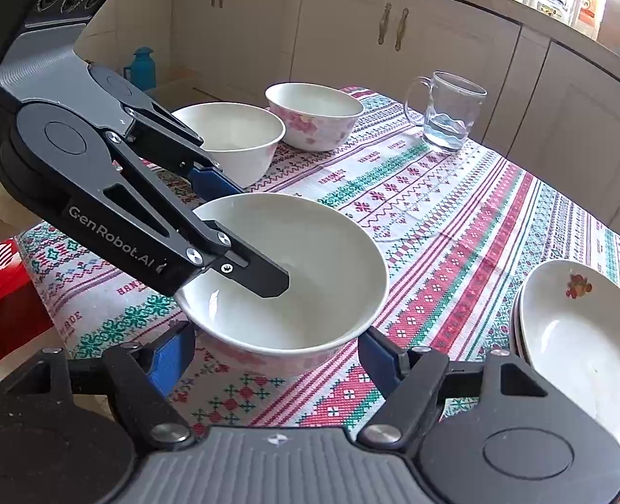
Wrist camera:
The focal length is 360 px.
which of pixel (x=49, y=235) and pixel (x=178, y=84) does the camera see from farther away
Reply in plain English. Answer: Of pixel (x=49, y=235) and pixel (x=178, y=84), the more distant from the viewpoint is pixel (x=178, y=84).
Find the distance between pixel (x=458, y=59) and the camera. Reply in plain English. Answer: The distance from the camera to pixel (x=458, y=59) is 0.859 metres.
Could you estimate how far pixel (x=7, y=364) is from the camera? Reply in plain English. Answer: Measured from the camera, pixel (x=7, y=364) is 0.249 metres away.
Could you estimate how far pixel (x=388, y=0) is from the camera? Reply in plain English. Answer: By my estimate, pixel (x=388, y=0) is 0.880 metres from the camera.
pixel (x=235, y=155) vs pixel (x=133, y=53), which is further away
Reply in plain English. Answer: As for pixel (x=235, y=155) and pixel (x=133, y=53), the farther away is pixel (x=133, y=53).
